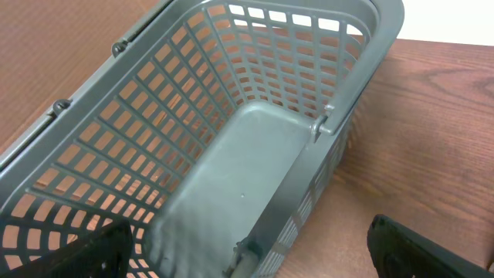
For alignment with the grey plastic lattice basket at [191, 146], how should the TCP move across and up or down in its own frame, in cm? 10.6 cm to the left / 14.0 cm down
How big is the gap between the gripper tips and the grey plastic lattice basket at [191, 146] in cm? 37.6 cm
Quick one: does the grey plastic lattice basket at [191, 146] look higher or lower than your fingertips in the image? higher
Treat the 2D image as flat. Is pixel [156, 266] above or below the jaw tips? below
